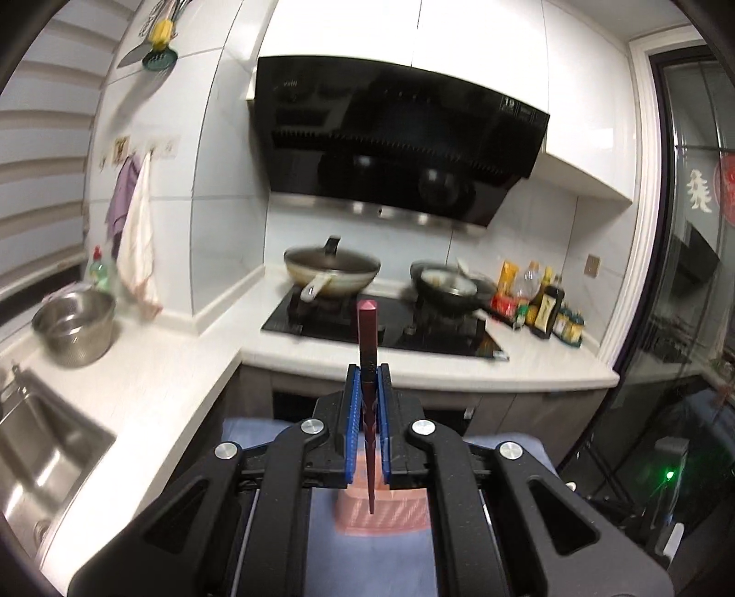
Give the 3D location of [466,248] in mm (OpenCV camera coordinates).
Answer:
(433, -220, 1183)

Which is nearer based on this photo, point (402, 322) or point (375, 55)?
point (375, 55)

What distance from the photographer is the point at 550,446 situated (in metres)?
0.863

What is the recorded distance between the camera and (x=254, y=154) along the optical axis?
2.750 ft

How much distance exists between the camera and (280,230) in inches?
45.18

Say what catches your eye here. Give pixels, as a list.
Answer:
- dark red chopstick (368, 340)

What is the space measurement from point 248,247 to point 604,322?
4.830ft

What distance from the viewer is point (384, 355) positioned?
2.457ft

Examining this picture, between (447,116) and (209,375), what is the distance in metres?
0.907

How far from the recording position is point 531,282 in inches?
45.13

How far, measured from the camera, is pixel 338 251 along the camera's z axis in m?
0.928

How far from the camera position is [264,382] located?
70.5 centimetres

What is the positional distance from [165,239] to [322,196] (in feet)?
2.039

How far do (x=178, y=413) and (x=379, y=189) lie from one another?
93.9cm

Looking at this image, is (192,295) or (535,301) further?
(535,301)

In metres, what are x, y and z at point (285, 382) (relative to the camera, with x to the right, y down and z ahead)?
(-0.221, 0.224, 0.705)

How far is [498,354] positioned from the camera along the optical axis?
822 millimetres

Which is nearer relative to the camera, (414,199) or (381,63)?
(381,63)
